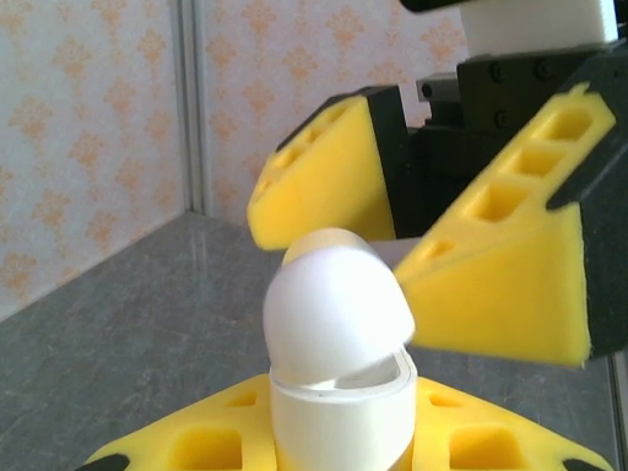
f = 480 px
Input: Who's closer to the camera, the surface at <482, 75> or the surface at <81, 231>?
Output: the surface at <482, 75>
Input: Depth estimate for the surface at <432, 124>, please.
Output: about 19.3 centimeters
Input: depth check: the surface at <45, 411> vs the surface at <248, 249>, which is farther
Output: the surface at <248, 249>
Input: dist the surface at <432, 124> to the surface at <45, 411>?
Output: about 49.3 centimeters
Input: How far are the surface at <482, 75> and the surface at <248, 249> from each other?
Output: about 66.4 centimeters
Input: Is the surface at <351, 287> less than 8 centimeters away from where the picture was taken?
Output: yes
